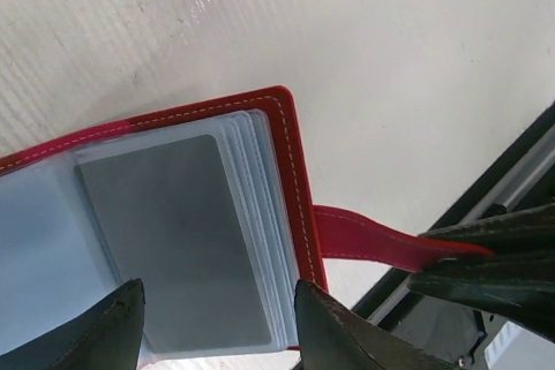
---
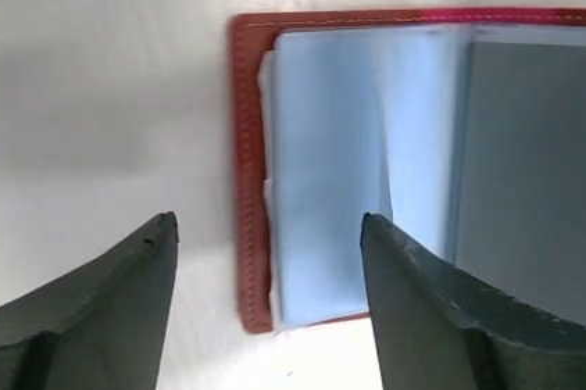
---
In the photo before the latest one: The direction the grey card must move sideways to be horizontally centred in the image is right.
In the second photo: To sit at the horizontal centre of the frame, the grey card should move left.
